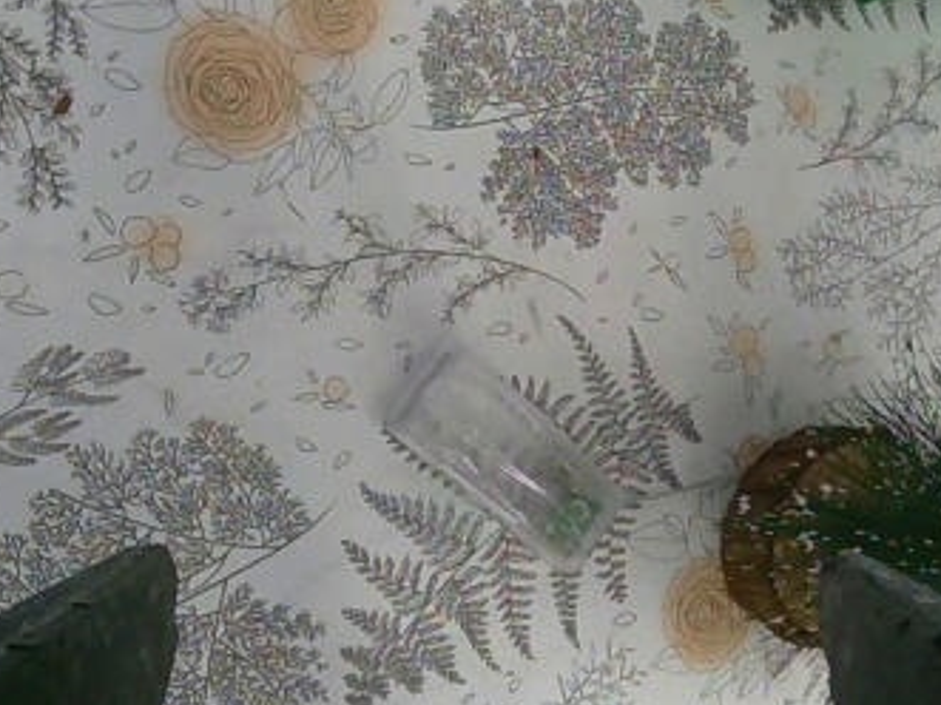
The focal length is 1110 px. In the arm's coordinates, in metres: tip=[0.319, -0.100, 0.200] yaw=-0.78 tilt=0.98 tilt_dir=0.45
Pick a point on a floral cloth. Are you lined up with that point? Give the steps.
Floral cloth: pixel (81, 100)
Spot straight below the gripper: (200, 517)
Offset right in the image ≈ -0.036 m
Offset up in the image ≈ 0.113 m
Image right, in the arm's axes = (cos(yaw), sin(yaw)) = (cos(-0.78), sin(-0.78)) = (0.711, -0.703)
Image up, in the arm's axes = (-sin(yaw), cos(yaw)) = (0.703, 0.711)
Move = offset right × image right + offset up × image up = -0.036 × (0.711, -0.703) + 0.113 × (0.703, 0.711) = (0.054, 0.106) m
Goal = tip + move = (0.319, -0.100) + (0.054, 0.106) = (0.373, 0.006) m
Length of the move = √(0.054² + 0.106²) = 0.119 m
Lined up (within 0.02 m)? 0.119 ≥ 0.02, so no
